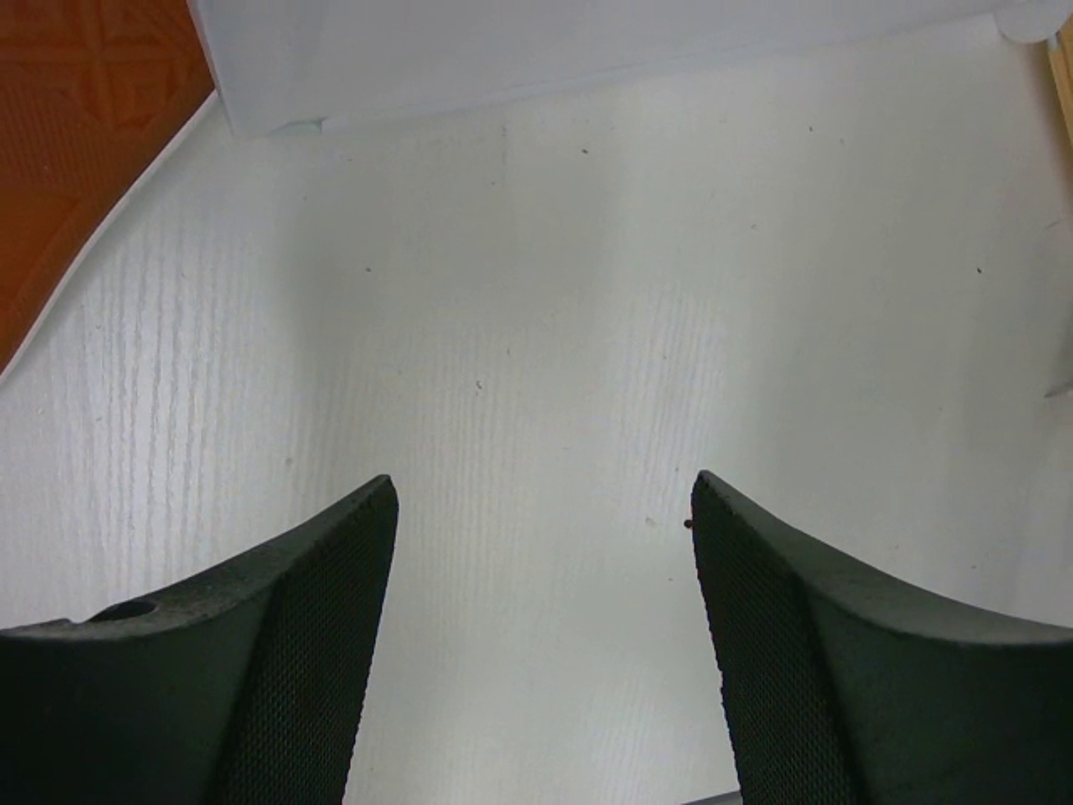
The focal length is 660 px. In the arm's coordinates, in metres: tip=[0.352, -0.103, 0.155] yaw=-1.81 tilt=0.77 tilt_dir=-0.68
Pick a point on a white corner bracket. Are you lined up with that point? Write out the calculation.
White corner bracket: pixel (1033, 25)
Where the gripper would land if lowered straight down: (415, 389)
Error right in the image ≈ 0.332 m
Error up in the image ≈ 0.175 m
Image right, in the arm's axes = (cos(yaw), sin(yaw)) = (cos(-1.81), sin(-1.81)) = (-0.237, -0.972)
Image up, in the arm's axes = (-sin(yaw), cos(yaw)) = (0.972, -0.237)
Move = error right * image right + error up * image up = 0.332 * (-0.237, -0.972) + 0.175 * (0.972, -0.237) = (0.091, -0.364) m
Target = tip + move = (0.352, -0.103) + (0.091, -0.364) = (0.443, -0.467) m
Distance to move = sqrt(0.091^2 + (-0.364)^2) = 0.375 m
Lined up (within 0.02 m)? 0.375 >= 0.02, so no
